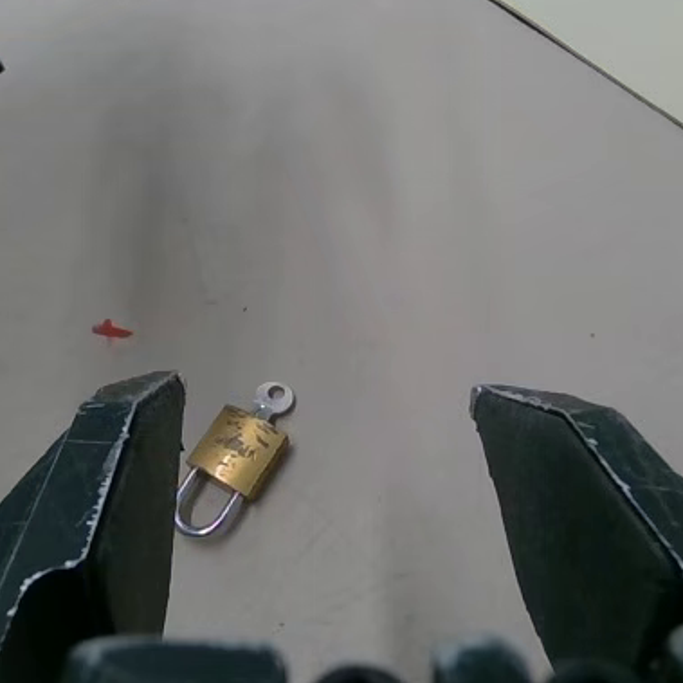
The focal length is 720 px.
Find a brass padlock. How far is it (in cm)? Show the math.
Position in the image: (238, 453)
Edge pixels: (183, 532), (287, 385)
Span in the image = √((287 - 183)² + (532 - 385)²) = 180 px
Actual span ≈ 5.5 cm
Depth = focal length × actual span / span in the image = 720 × 5.5 / 180 = 22.0 cm
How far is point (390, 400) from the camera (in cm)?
21.4
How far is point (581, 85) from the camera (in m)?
0.267
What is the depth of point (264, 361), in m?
0.230
